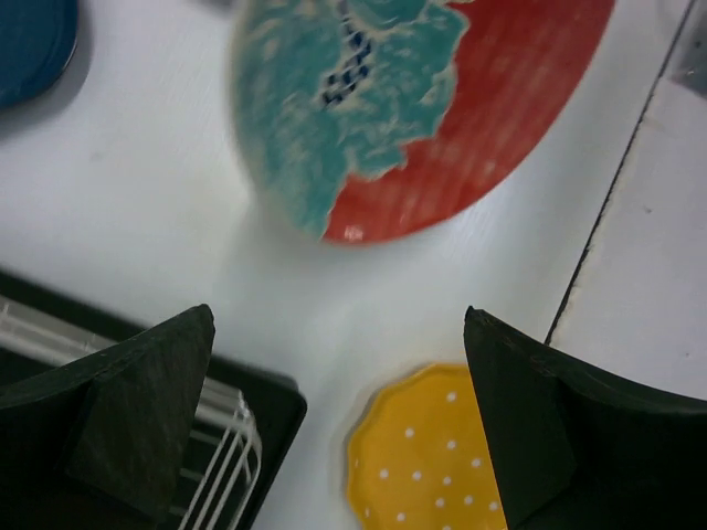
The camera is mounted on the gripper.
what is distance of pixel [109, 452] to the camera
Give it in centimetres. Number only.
8.9
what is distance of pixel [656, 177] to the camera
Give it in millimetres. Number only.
420
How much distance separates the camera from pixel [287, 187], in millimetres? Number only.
218
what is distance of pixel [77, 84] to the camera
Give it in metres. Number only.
0.333
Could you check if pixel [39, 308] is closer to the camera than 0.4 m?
Yep.
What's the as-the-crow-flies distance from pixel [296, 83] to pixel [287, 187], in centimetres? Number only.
5.0
